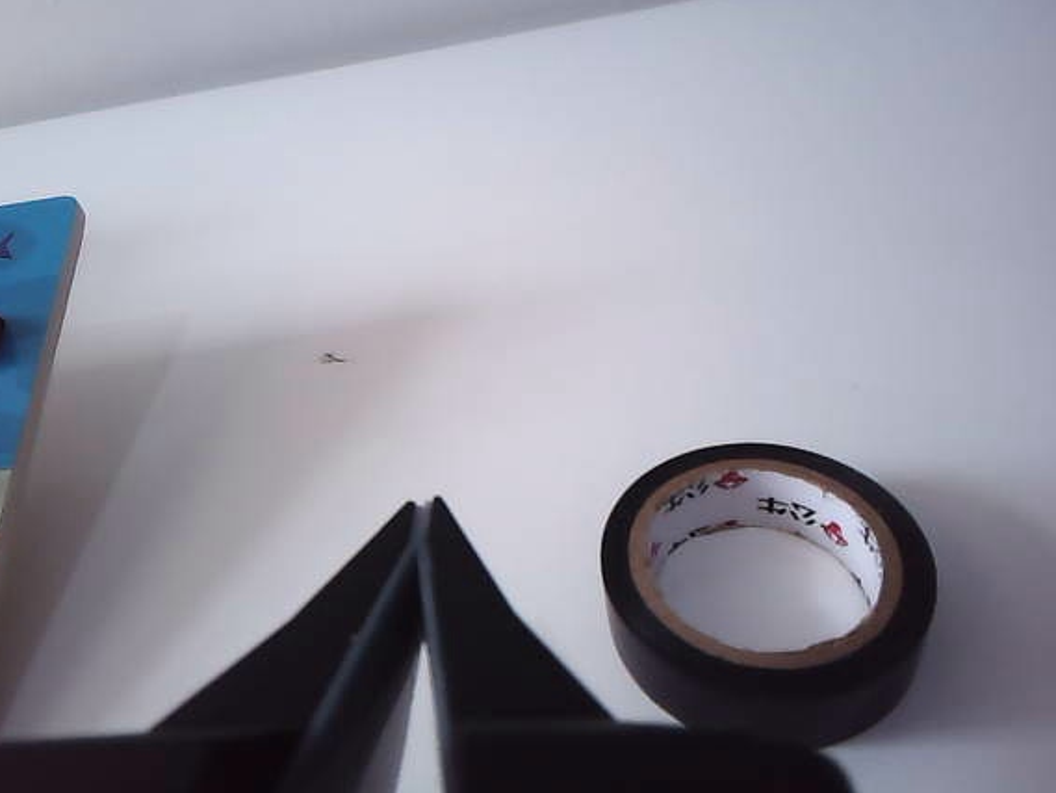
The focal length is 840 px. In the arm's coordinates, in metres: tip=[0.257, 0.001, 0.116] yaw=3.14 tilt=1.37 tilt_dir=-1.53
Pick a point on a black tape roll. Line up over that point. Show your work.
Black tape roll: pixel (819, 693)
Going straight down, the gripper lands at: (474, 723)
Offset right in the picture ~ 0.061 m
Offset up in the picture ~ -0.012 m (measured in the arm's xy plane; from this camera angle, the point appears above the landing spot)
Picture right, in the arm's axes = (cos(yaw), sin(yaw)) = (cos(3.14), sin(3.14)) = (-1.000, 0.002)
Picture up, in the arm's axes = (-sin(yaw), cos(yaw)) = (-0.002, -1.000)
Move = offset right * picture right + offset up * picture up = 0.061 * (-1.000, 0.002) + (-0.012) * (-0.002, -1.000) = (-0.061, 0.012) m
Goal = tip + move = (0.257, 0.001) + (-0.061, 0.012) = (0.196, 0.013) m
Distance to move = sqrt((-0.061)**2 + 0.012**2) = 0.062 m
Already lined up (within 0.02 m)? 0.062 >= 0.02, so no
